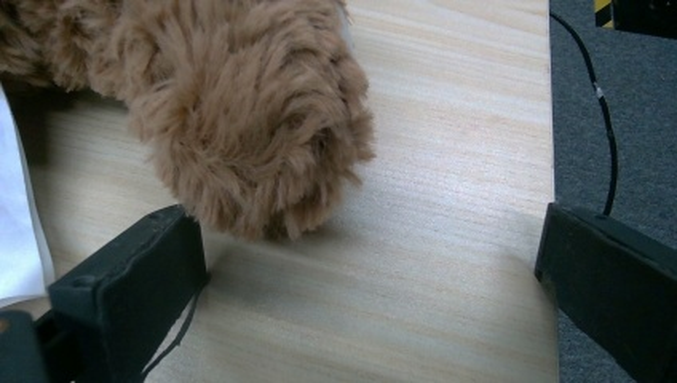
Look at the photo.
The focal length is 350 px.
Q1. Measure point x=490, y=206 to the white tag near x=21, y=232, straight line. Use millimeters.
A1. Approx. 138 millimeters

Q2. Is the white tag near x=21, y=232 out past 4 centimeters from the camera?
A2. Yes

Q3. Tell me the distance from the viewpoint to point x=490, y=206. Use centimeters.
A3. Approx. 10.9 centimeters

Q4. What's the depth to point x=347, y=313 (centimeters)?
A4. Approx. 9.6 centimeters

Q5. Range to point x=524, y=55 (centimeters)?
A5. Approx. 13.7 centimeters

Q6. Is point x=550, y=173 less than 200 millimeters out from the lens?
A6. Yes

